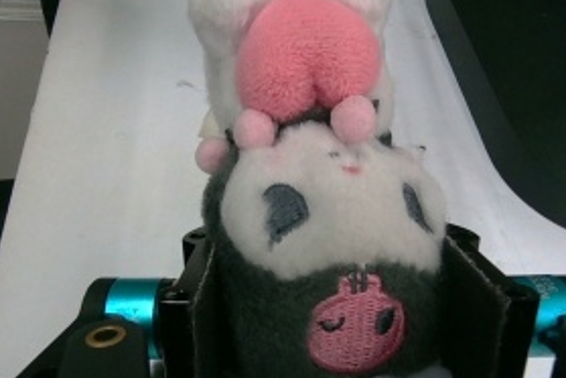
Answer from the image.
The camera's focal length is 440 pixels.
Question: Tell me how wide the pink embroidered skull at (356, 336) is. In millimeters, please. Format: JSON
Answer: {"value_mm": 15}

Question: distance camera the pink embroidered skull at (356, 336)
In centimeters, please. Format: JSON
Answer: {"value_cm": 6.6}

